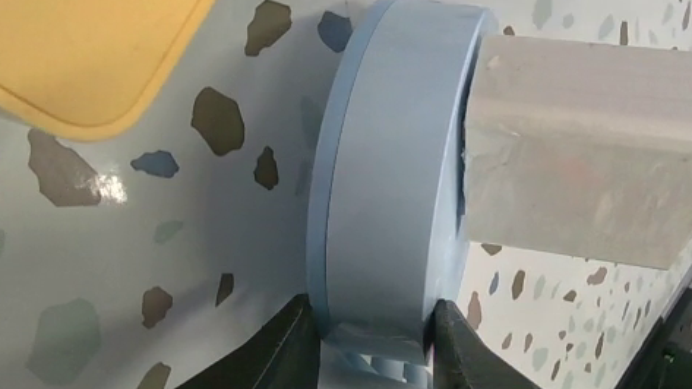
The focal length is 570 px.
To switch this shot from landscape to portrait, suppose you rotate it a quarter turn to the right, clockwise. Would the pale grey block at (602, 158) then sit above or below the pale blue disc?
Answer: below
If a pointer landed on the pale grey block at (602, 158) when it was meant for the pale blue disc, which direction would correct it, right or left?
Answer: left
